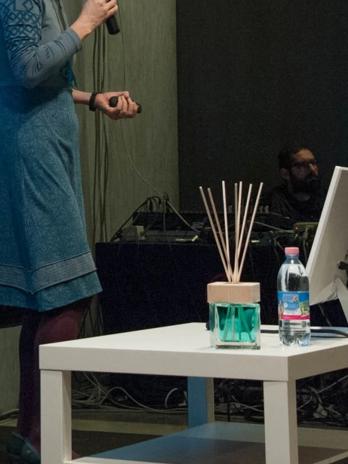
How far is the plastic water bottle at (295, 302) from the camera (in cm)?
267.6
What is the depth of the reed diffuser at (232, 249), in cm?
262.1
